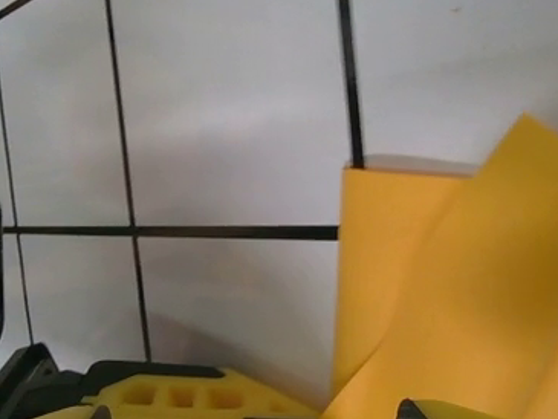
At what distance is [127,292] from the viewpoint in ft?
0.739

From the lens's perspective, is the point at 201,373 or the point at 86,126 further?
the point at 86,126

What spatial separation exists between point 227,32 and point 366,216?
68mm

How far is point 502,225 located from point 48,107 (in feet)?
0.640

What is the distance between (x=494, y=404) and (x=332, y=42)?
90mm

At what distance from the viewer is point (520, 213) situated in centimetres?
12.1

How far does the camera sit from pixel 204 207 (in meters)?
0.189

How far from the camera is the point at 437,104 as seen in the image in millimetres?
133

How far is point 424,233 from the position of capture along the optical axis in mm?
138

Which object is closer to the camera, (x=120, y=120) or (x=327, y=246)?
(x=327, y=246)

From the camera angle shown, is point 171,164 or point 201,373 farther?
point 171,164

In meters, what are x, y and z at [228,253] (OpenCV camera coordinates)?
(-0.016, 0.013, 0.184)

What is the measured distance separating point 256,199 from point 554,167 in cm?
8.2

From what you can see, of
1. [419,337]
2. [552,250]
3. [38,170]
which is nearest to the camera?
[552,250]

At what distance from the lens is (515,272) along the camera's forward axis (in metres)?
0.123

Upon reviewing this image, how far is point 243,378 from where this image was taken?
0.174 meters

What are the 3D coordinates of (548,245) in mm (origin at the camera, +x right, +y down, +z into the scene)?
(51, 7, 118)

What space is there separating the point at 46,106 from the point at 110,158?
0.052 m

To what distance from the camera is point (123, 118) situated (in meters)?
0.213

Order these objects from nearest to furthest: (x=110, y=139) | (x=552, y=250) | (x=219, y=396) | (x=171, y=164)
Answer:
(x=552, y=250) → (x=219, y=396) → (x=171, y=164) → (x=110, y=139)

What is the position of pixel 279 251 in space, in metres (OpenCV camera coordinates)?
(0.000, 0.012, 0.170)

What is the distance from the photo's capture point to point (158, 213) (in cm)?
20.6

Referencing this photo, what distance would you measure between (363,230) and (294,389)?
0.054m
